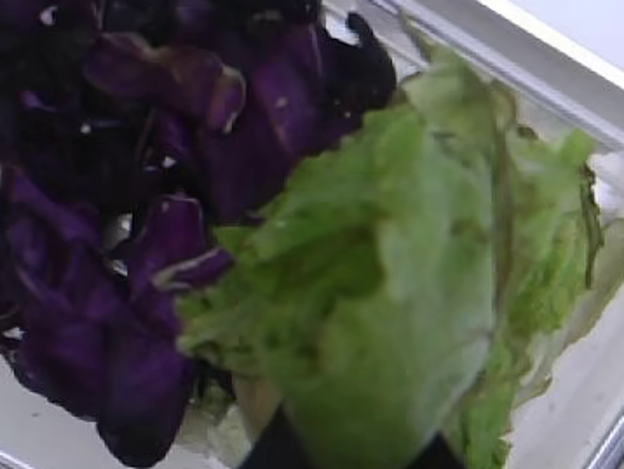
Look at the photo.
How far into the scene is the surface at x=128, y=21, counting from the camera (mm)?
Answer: around 196 millimetres
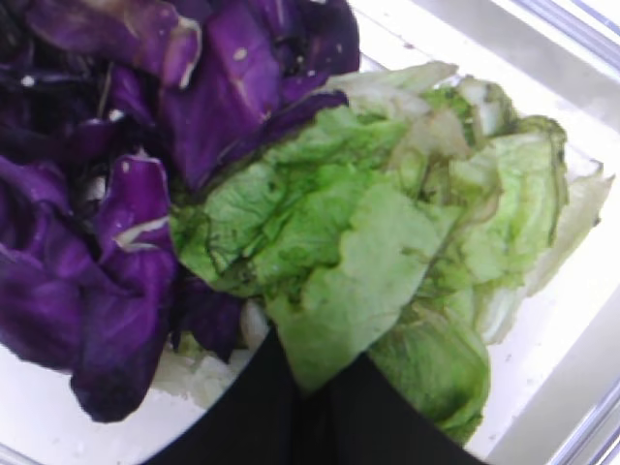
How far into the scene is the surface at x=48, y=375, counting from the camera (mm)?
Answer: around 150 millimetres
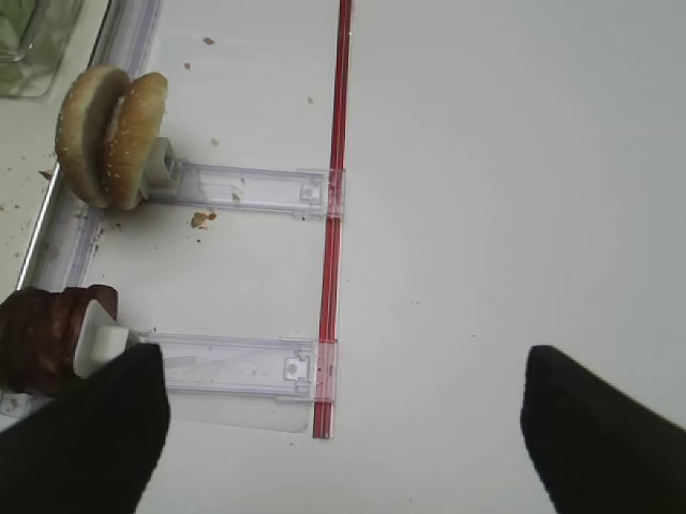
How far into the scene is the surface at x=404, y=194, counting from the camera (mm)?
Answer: around 388 millimetres
